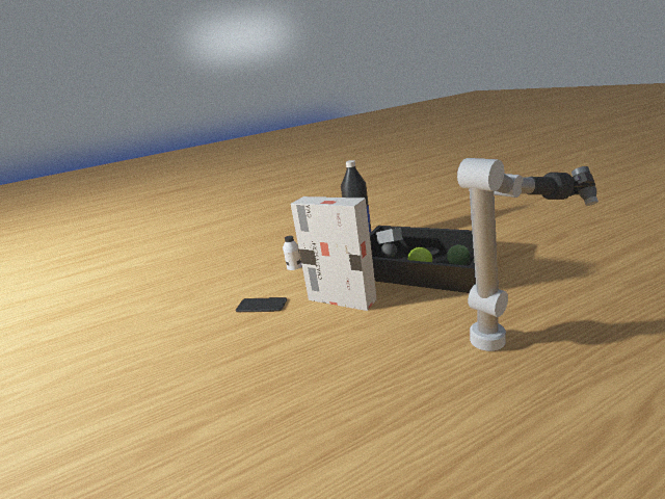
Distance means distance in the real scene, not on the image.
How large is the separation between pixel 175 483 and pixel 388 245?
885 millimetres

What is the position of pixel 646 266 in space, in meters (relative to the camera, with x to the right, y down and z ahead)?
(0.838, 0.046, 1.098)

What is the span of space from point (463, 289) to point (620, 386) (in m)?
0.42

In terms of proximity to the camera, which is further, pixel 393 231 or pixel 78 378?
pixel 393 231

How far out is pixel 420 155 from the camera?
276.5 centimetres

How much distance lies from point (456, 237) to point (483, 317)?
49.4 centimetres

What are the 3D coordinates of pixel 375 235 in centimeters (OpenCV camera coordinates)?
(14.7, -4.8, 140.9)

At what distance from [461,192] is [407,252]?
0.67 metres

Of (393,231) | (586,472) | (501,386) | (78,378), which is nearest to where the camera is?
(586,472)

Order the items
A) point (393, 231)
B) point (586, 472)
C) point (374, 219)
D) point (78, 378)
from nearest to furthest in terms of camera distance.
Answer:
1. point (586, 472)
2. point (78, 378)
3. point (393, 231)
4. point (374, 219)

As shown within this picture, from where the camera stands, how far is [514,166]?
2.18 m

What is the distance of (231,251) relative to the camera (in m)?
1.63

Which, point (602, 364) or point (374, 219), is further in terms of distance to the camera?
point (374, 219)

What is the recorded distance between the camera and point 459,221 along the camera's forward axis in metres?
1.58

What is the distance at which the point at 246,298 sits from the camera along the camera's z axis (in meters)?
1.23

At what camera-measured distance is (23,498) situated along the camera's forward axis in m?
0.70

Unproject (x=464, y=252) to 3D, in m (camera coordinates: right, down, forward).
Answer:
(0.387, 0.008, 1.202)

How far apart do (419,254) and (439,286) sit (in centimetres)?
12.0

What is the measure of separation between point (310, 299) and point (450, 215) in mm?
765

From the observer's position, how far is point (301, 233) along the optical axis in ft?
3.60

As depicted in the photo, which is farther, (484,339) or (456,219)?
(456,219)

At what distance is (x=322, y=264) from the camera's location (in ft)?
3.62

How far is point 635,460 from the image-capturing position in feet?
2.01
